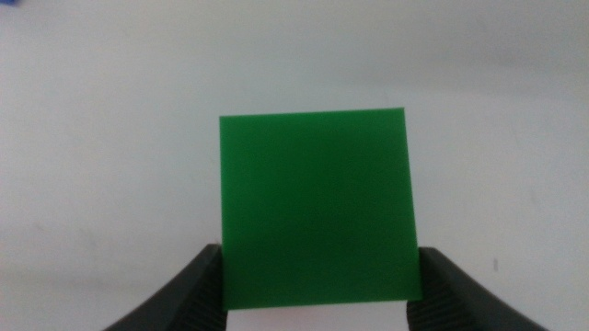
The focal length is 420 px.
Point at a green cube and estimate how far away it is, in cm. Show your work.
Pixel: (319, 242)
Edge pixels: (314, 112), (322, 304)
Size in pixels = √((322 - 314)² + (304 - 112)²) = 192 px
Physical size ≈ 5.0 cm
Distance from the camera = focal length × physical size / size in pixels = 420 × 5.0 / 192 = 10.9 cm
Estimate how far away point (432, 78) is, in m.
0.326
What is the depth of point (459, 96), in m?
0.323
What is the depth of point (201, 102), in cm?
31.9
